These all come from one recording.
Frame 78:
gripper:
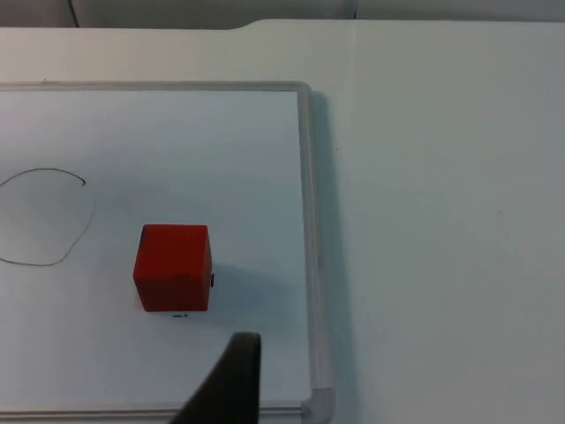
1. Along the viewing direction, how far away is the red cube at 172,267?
39.0cm.
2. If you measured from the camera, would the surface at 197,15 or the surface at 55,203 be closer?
The surface at 55,203.
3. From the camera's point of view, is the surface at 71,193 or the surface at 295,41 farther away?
The surface at 295,41.
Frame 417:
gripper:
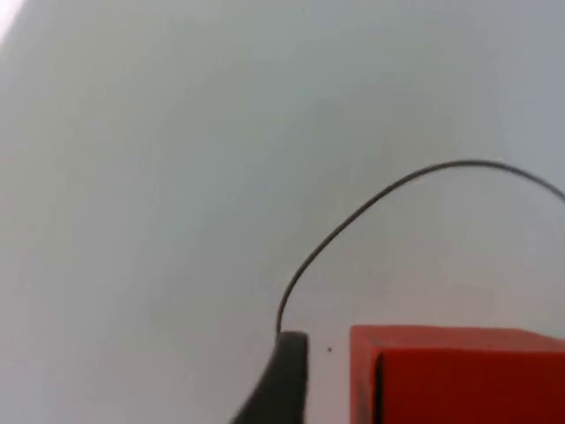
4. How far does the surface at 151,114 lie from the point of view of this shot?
17.0cm.
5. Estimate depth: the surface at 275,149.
16.7cm.
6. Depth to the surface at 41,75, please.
17.2cm.
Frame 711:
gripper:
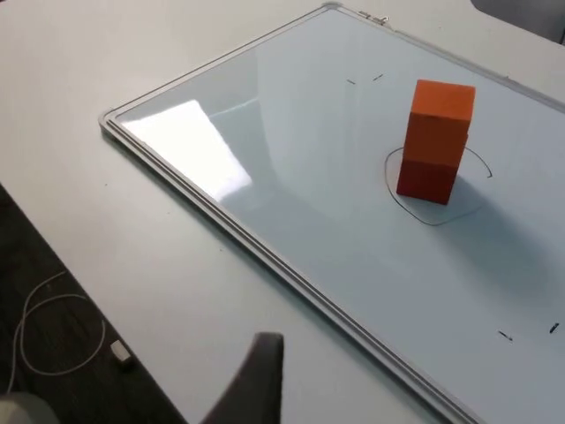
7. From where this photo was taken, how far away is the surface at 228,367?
41.4cm.
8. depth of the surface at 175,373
41.2cm.
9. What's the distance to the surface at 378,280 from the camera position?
46.0cm.
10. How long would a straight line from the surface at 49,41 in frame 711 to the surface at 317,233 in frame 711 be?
50.1cm.
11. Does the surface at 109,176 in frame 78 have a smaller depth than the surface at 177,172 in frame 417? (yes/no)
No.
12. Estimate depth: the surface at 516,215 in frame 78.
50.1cm.
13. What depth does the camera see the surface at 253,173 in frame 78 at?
52.9cm.
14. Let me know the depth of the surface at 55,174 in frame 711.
56.3cm.
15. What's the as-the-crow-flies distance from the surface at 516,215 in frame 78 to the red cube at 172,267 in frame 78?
31.8cm.
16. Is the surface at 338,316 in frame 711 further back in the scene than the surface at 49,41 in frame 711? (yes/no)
No.
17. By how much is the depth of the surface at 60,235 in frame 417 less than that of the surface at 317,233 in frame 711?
32.8cm.
